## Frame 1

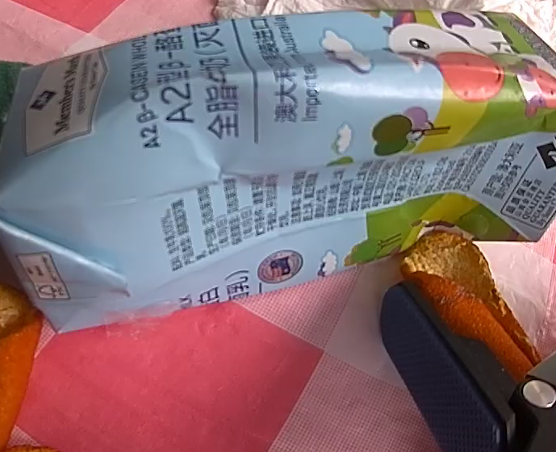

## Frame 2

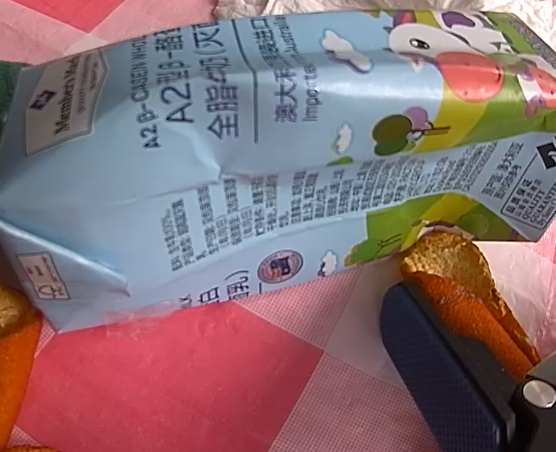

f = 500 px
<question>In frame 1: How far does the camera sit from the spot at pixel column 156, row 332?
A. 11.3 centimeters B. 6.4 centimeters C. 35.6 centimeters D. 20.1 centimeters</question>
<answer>A</answer>
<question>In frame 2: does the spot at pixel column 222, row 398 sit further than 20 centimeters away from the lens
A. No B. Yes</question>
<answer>A</answer>
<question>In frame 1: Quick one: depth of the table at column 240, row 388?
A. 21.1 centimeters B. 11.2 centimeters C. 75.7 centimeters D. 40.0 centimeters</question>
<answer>B</answer>
